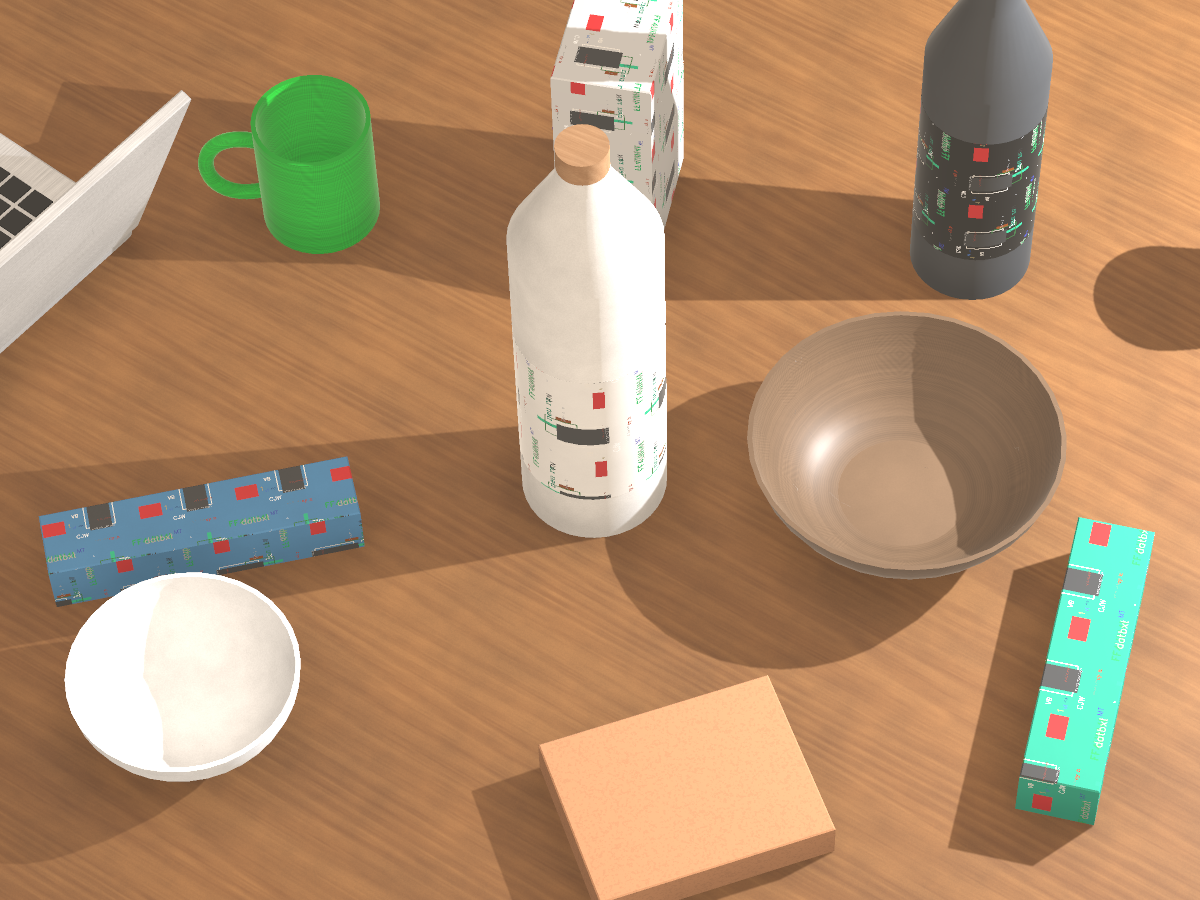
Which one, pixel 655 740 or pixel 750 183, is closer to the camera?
pixel 655 740

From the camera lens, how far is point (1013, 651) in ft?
7.195

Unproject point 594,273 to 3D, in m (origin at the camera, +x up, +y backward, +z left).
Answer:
(0.097, -2.050, 0.003)

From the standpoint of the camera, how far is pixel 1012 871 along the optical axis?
6.916 feet

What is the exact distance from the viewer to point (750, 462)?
220.1 cm

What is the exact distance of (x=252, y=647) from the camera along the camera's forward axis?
7.178ft

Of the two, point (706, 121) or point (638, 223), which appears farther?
point (706, 121)

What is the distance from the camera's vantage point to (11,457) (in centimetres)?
229.0

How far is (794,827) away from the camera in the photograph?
6.883 ft

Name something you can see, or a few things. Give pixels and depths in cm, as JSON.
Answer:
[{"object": "box", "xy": [1085, 671], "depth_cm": 214.0}, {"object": "mug", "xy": [307, 164], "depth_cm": 230.8}]

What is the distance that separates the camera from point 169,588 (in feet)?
7.170

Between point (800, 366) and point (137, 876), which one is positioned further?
point (800, 366)

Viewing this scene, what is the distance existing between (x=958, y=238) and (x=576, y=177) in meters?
0.365

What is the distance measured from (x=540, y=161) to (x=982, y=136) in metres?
0.332

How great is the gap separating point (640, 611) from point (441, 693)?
129mm

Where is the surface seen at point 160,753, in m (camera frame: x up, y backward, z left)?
(-0.175, -2.159, 0.253)

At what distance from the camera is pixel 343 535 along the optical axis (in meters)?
2.231

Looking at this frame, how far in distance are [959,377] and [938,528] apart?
3.86 inches
